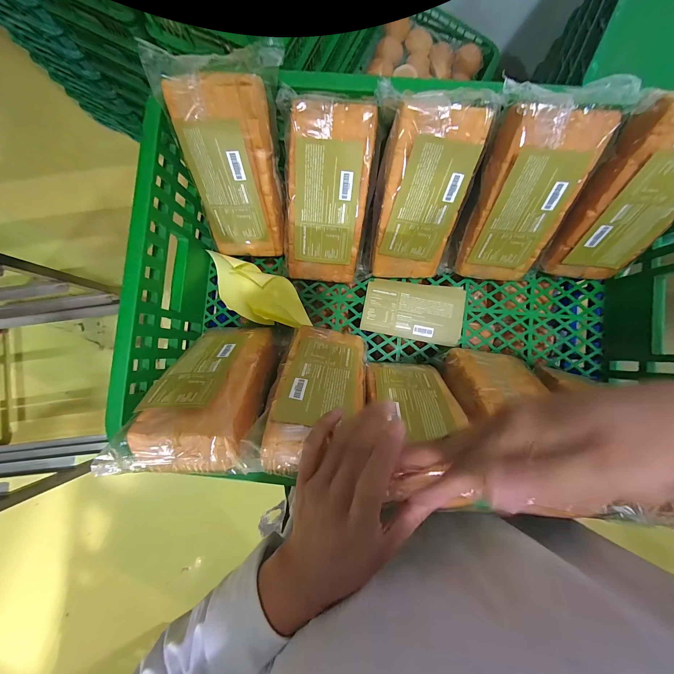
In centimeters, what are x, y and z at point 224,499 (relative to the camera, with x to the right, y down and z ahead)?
(-70.4, 101.9, 181.8)

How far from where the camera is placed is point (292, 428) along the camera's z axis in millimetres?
251

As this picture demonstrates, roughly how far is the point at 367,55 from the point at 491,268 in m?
0.964

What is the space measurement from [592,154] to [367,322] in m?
0.289

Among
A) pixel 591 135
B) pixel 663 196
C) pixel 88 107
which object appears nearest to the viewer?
pixel 591 135

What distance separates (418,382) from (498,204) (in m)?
0.214

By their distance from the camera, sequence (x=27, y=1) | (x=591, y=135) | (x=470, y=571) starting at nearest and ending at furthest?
(x=470, y=571)
(x=591, y=135)
(x=27, y=1)

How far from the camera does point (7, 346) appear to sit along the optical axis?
56.07 inches

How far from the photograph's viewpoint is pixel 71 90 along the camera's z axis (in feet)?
3.831

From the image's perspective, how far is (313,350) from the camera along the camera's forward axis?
33.9 cm

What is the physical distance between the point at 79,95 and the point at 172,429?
5.552 ft

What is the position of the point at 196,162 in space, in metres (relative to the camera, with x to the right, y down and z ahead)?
(-0.150, -0.186, 0.309)

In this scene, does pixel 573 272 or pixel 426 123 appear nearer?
pixel 426 123

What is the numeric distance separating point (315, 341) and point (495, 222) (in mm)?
250

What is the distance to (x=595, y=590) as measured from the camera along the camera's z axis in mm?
189

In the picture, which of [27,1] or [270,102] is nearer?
[270,102]

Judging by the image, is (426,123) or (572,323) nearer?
(426,123)

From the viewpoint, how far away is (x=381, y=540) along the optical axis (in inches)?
8.28

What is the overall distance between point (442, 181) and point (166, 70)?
284 millimetres

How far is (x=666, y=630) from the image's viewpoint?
0.162m

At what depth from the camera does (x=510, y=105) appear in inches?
10.68

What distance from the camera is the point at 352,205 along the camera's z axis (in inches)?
13.12

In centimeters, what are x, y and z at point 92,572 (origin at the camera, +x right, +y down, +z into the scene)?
(-117.2, 112.7, 138.9)
